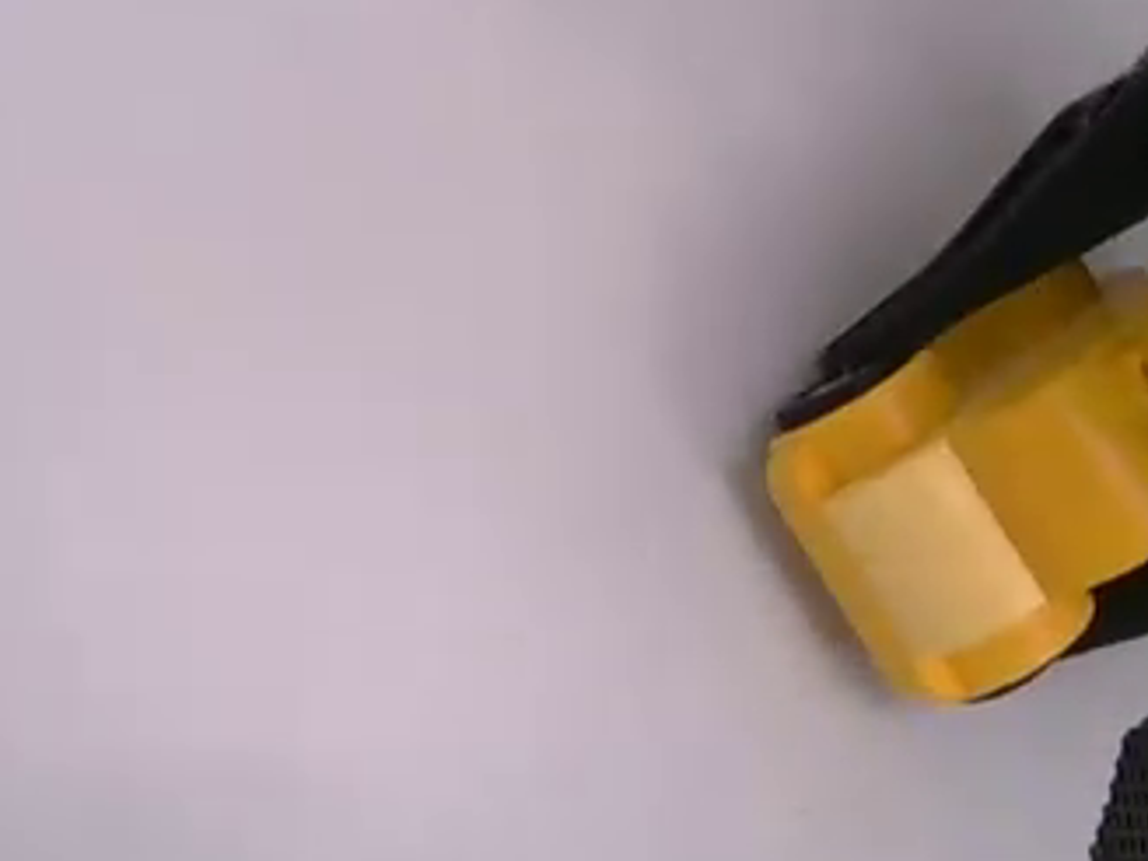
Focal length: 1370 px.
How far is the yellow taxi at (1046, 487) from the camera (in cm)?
22.8
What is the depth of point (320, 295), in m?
0.236
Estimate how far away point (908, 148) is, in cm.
30.1
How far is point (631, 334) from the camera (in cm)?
25.8
